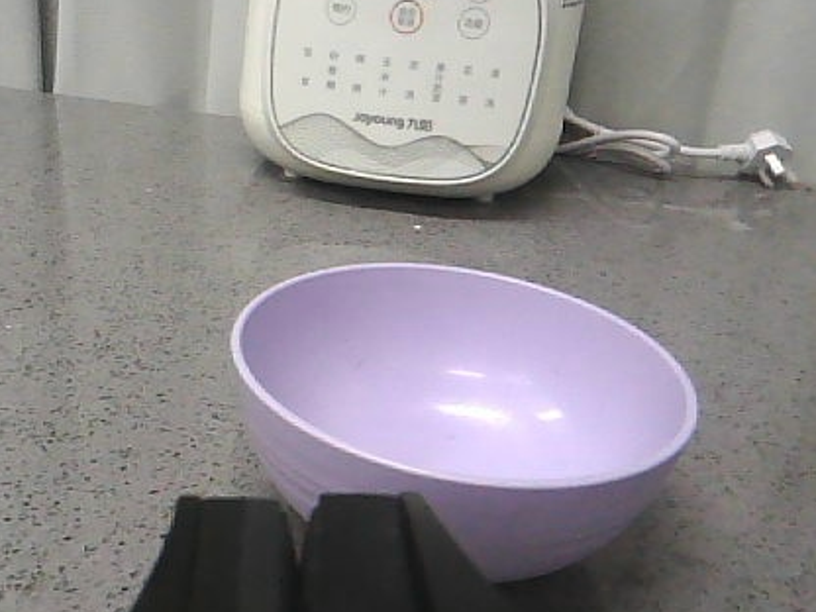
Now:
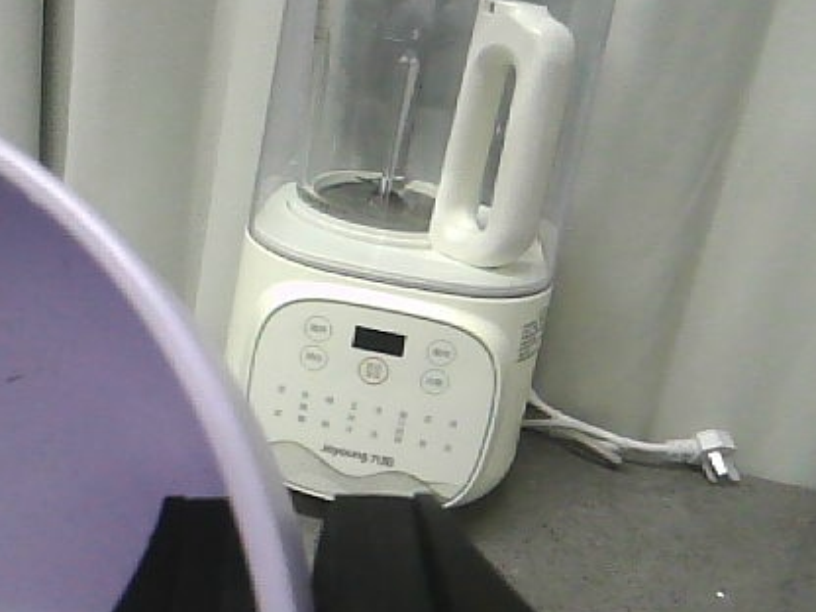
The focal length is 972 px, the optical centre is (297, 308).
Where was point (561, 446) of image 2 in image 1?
[604, 165]
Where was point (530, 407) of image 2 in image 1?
[570, 119]
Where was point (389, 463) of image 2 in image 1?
[427, 128]
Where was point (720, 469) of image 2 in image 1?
[777, 169]
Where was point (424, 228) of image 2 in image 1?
out of view
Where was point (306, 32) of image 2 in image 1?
out of view
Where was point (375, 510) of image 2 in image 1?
on the gripper
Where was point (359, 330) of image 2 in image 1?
out of view
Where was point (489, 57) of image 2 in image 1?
out of view
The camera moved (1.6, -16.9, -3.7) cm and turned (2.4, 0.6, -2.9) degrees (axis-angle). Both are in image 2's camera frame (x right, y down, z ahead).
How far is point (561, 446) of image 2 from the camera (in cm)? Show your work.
In image 1: (604, 165)
Lens distortion: small
Corrected for the turn = (604, 165) rotated by (-2.4, -0.6, 2.9) degrees = (597, 222)
Parallax in y = 222 - 446 = -224 px
Pixels from centre = 222 - 308 = -86 px
Depth = (focal length * move down - pixels from centre * move ahead) / parallax = (972 * (-16.9) - (-86) * (-3.7)) / (-224) = (-16426.8 - 318.2) / (-224) = -16745 / (-224) = 74.8 cm
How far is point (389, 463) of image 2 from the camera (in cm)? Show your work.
In image 1: (427, 128)
Lens distortion: small
Corrected for the turn = (427, 128) rotated by (-2.4, -0.6, 2.9) degrees = (424, 176)
Parallax in y = 176 - 463 = -287 px
Pixels from centre = 176 - 308 = -132 px
Depth = (focal length * move down - pixels from centre * move ahead) / parallax = (972 * (-16.9) - (-132) * (-3.7)) / (-287) = (-16426.8 - 488.4) / (-287) = -16915.2 / (-287) = 58.9 cm
